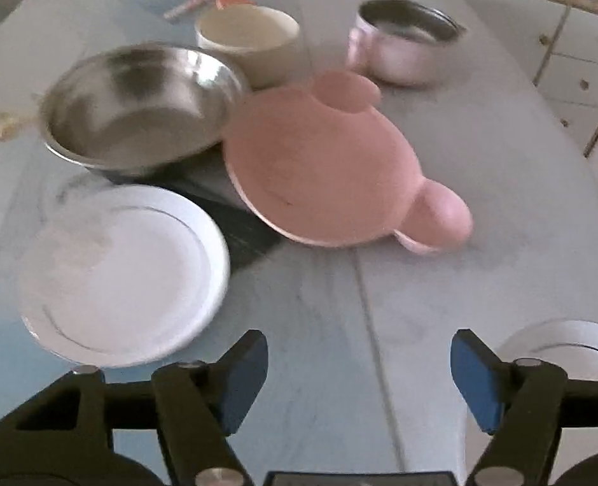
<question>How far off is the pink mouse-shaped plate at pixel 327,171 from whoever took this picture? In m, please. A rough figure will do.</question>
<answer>0.42m</answer>
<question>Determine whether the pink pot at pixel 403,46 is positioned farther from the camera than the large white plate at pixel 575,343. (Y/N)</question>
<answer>Y</answer>
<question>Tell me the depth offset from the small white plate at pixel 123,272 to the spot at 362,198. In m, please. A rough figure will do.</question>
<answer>0.07m</answer>
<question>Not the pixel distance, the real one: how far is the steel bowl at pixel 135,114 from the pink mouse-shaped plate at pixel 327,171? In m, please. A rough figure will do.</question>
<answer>0.21m</answer>
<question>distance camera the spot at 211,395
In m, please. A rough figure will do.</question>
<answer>0.10m</answer>
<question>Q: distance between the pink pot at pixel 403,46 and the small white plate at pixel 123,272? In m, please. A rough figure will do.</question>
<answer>0.36m</answer>
